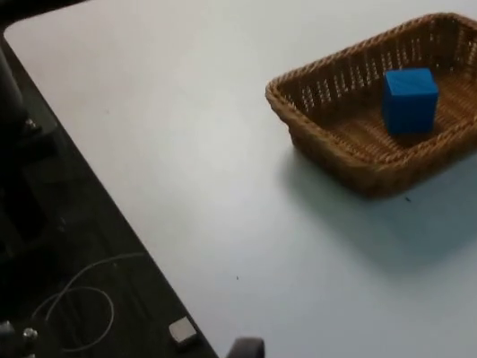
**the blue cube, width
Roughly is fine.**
6 cm

